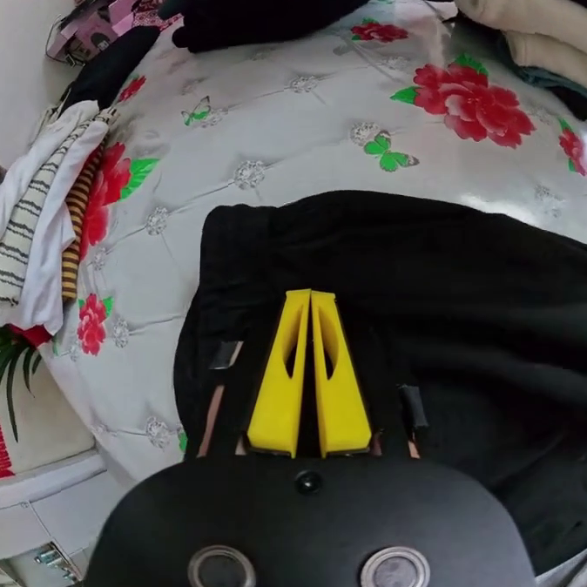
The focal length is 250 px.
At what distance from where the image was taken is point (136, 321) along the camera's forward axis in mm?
210

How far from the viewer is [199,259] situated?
0.647 ft

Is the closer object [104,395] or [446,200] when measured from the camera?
[446,200]

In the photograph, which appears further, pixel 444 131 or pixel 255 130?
pixel 255 130

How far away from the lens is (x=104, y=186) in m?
0.257

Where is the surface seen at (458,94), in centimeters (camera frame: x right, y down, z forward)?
(15.5, -19.3, 15.4)

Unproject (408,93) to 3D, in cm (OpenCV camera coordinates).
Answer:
(10.4, -18.8, 16.7)

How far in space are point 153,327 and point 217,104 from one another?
24.4 centimetres

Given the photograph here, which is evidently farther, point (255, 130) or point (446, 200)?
point (255, 130)

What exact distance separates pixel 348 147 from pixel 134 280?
23.1 centimetres

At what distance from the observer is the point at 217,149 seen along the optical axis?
0.209 metres

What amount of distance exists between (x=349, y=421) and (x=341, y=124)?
0.711 feet

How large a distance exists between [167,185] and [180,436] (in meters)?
0.238

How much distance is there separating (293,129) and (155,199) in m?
0.153

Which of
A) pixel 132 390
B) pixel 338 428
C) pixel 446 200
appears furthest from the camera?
pixel 132 390

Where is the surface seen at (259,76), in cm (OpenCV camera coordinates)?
(-4.4, -24.6, 21.3)

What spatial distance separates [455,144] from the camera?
0.499 ft

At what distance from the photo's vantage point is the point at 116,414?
203 millimetres

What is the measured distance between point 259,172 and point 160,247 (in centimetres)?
11.4

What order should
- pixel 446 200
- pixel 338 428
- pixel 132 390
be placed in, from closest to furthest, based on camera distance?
pixel 338 428, pixel 446 200, pixel 132 390

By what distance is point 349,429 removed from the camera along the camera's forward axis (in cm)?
6.2

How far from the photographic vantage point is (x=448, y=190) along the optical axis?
0.496 feet

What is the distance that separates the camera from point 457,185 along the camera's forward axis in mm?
149
